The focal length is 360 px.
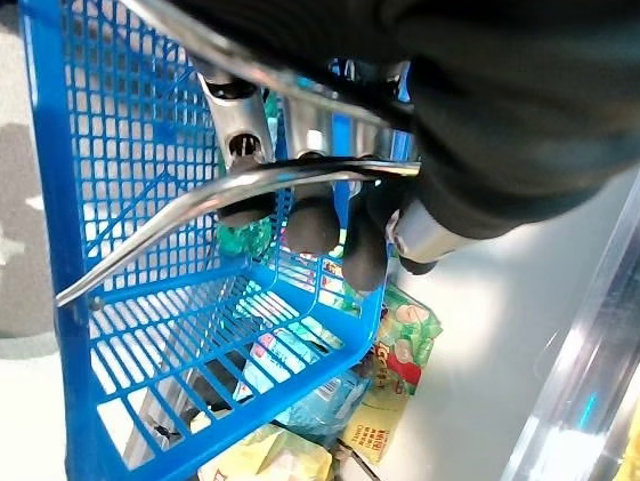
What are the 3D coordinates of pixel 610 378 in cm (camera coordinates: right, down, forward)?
(20.2, 9.6, 24.7)

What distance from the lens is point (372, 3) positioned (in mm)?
57

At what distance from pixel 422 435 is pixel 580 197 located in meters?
0.587

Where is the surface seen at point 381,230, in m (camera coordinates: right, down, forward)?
(0.021, -0.003, 0.124)

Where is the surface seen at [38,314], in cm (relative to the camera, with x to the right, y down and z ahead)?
(-46.1, 12.2, 57.5)

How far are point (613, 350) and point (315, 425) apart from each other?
15.79 inches

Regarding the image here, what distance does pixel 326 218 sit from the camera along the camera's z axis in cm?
13.0

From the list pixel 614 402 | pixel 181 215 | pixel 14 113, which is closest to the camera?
pixel 181 215

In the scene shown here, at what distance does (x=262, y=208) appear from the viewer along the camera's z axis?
0.119 metres

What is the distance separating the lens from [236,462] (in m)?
0.507

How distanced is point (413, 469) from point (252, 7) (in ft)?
2.132

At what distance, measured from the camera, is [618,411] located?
246mm

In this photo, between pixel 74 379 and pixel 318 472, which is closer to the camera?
pixel 74 379

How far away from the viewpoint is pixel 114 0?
0.838ft

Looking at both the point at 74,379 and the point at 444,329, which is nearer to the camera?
the point at 74,379

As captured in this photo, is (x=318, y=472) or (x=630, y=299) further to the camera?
(x=318, y=472)

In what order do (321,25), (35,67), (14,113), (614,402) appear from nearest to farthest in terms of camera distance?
(321,25) < (35,67) < (614,402) < (14,113)

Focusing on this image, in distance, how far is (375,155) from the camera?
12.1 centimetres

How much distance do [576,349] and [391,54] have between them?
27.1 cm

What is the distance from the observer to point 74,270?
7.68 inches

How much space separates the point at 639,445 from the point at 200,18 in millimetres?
366

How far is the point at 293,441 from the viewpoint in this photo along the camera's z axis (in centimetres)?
51.0

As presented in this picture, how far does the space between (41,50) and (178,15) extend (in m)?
0.162
